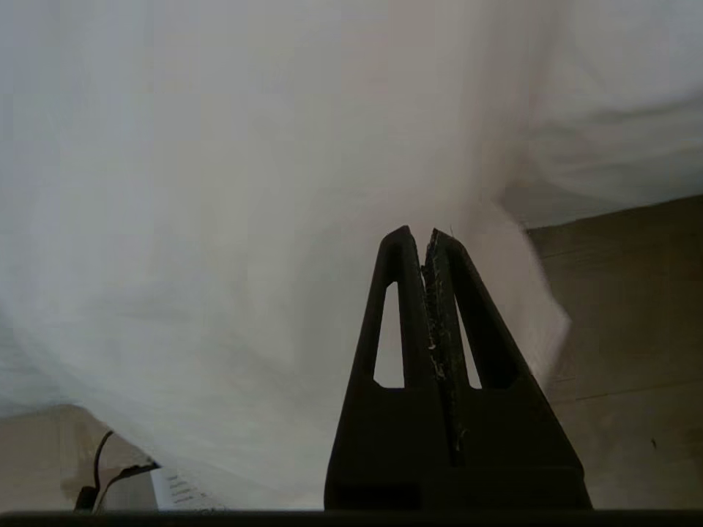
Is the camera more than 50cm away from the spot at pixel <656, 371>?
Yep.
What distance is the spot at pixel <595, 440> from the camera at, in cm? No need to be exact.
Roughly 76cm from the viewpoint.
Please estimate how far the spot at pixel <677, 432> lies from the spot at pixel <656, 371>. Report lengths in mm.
~104mm
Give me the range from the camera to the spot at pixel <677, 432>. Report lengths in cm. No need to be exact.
About 72cm from the camera.
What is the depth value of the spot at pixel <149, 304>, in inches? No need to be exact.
It's roughly 9in from the lens.
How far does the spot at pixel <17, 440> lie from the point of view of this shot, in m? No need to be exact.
The depth is 1.02m.
